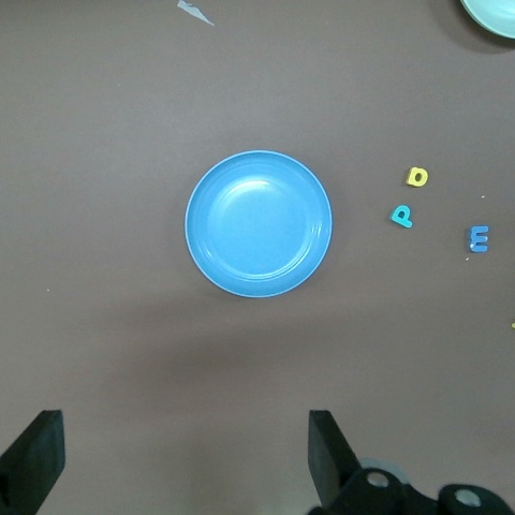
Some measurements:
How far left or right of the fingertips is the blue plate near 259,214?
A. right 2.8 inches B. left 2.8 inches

A. right 2.8 inches

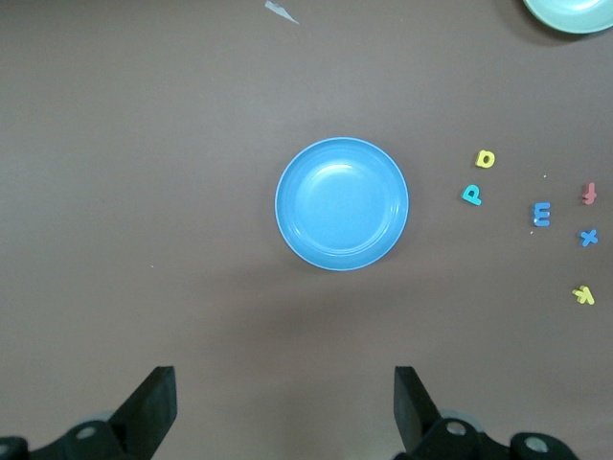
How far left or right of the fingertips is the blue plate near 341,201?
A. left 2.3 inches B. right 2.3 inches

B. right 2.3 inches

